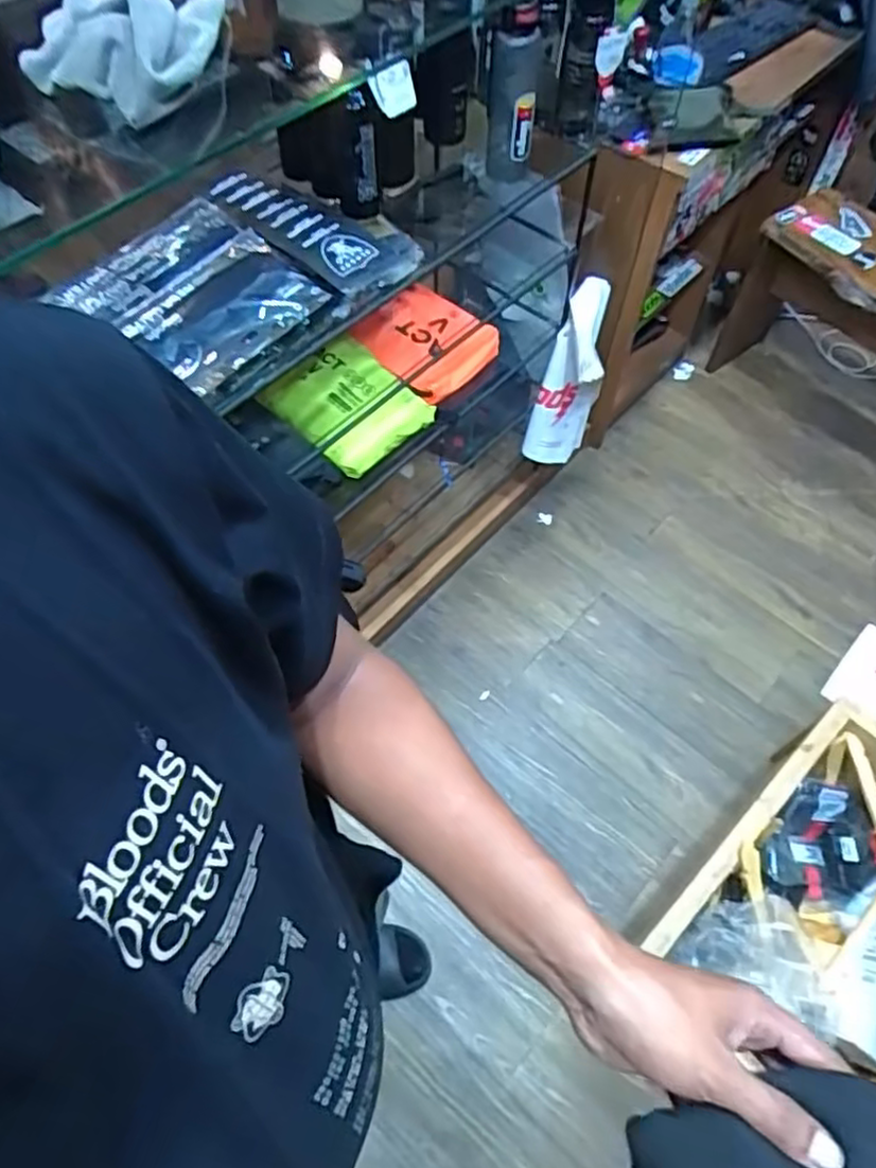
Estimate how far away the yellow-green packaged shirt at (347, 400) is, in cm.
131.7
